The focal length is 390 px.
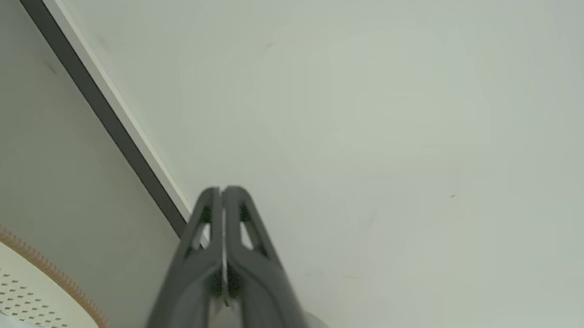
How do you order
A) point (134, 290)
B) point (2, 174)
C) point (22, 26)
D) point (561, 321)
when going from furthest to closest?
point (561, 321), point (134, 290), point (22, 26), point (2, 174)

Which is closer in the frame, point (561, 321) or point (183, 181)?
point (183, 181)

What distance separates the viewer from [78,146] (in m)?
0.670

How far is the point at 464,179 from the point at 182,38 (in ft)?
1.907

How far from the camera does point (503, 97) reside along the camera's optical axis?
2.348 ft

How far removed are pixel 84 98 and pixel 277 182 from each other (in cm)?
42.4

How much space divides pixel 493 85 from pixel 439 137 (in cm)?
11.7

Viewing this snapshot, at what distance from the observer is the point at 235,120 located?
0.742 metres

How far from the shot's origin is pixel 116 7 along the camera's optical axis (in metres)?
0.624

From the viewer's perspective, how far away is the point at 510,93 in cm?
71.3

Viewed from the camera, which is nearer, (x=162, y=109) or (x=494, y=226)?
(x=162, y=109)

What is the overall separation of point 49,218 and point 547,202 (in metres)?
0.899

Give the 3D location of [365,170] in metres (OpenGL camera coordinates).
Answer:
(0.138, -0.014, -0.800)

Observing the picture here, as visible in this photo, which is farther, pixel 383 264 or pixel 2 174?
pixel 383 264

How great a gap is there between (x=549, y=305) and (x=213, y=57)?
930mm

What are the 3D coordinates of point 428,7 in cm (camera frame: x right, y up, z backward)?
(20.1, 23.5, -63.6)

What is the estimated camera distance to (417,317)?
1.039m

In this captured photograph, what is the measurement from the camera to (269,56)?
673mm

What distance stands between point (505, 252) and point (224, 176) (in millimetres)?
609

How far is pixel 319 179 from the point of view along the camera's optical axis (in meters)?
0.814

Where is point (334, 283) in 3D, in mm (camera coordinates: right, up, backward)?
(99, -291, -986)

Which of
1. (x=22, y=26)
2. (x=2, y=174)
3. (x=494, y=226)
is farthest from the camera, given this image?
(x=494, y=226)

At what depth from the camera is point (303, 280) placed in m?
0.982
